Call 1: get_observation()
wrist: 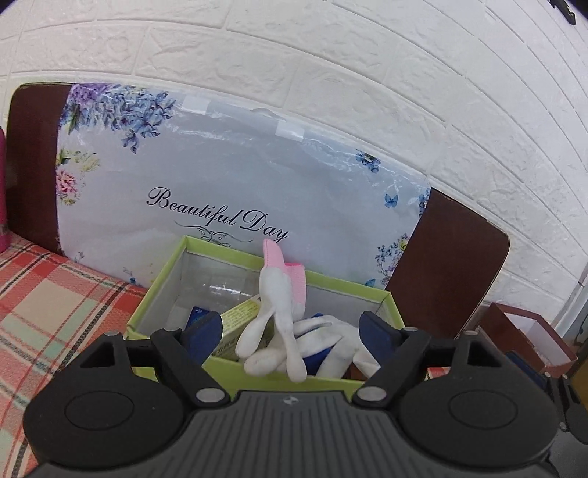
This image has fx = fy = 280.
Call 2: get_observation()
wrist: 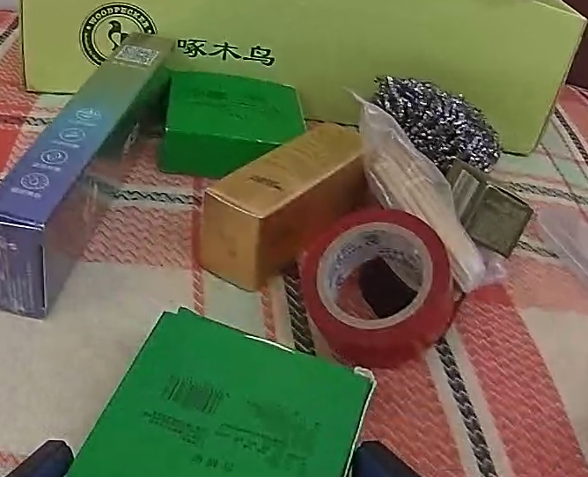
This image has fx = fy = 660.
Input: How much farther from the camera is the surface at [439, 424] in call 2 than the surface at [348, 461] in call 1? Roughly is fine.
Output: 153 millimeters
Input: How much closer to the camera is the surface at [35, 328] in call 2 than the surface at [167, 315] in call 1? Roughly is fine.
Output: 92 millimeters
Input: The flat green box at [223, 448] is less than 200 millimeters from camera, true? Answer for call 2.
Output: yes
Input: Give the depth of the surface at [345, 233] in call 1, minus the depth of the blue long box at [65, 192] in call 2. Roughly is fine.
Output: 138 millimeters
